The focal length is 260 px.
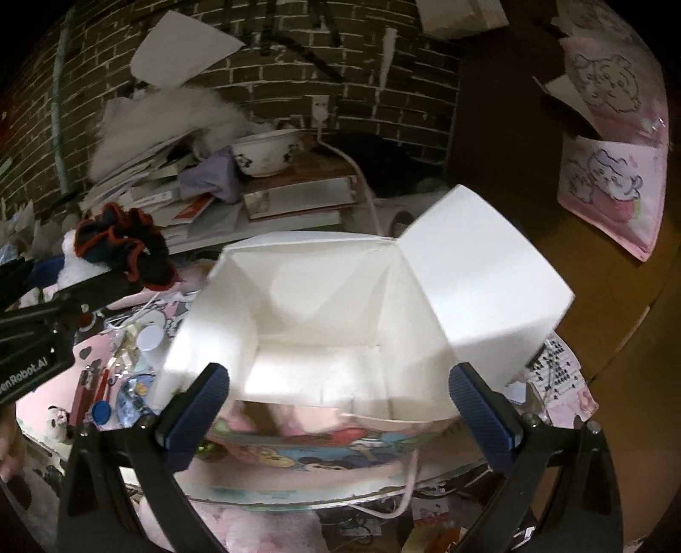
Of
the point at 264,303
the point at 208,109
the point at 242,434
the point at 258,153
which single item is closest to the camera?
the point at 242,434

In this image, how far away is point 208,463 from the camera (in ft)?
0.608

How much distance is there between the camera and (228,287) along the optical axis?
213 millimetres

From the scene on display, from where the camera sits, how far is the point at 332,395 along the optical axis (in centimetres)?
25.4

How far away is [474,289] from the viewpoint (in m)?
0.135

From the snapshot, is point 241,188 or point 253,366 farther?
point 241,188

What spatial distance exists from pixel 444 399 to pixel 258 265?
184 mm

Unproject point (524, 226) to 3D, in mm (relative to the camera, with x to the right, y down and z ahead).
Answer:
(333, -112, 376)

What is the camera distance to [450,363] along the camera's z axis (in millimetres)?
136

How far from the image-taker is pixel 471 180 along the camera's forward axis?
523mm

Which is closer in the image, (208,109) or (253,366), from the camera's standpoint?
(253,366)

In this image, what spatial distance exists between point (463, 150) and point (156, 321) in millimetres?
737

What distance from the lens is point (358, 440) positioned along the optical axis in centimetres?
12.6

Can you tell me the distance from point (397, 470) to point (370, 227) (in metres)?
0.284

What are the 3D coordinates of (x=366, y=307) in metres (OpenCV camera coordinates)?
(0.026, 0.019, 0.257)

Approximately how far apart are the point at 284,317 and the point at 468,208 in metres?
0.200

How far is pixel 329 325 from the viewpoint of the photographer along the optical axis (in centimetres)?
27.2

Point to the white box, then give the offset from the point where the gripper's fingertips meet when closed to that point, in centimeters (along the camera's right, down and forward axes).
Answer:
[323, 323], offset (-1.9, 0.0, 14.0)
